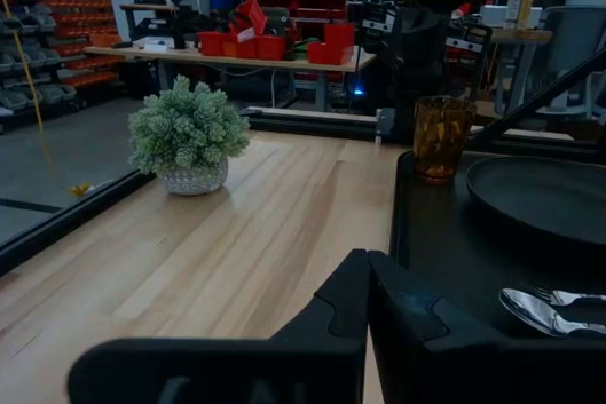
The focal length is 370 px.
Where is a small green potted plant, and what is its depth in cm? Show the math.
Position in the image: (189, 128)
Endpoints: (158, 175), (218, 90)
Size in pixels = sqrt((218 - 158)^2 + (175 - 90)^2) = 104 px
Actual size: about 13.1 cm
Depth = focal length * actual size / size in pixels = 370 * 13.1 / 104 = 46.6 cm
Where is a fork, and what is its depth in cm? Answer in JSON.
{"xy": [556, 296], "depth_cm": 34.9}
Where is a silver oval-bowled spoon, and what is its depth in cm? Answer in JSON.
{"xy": [525, 306], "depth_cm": 31.9}
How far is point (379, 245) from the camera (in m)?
0.42
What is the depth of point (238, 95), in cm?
322.2
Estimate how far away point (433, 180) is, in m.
0.57
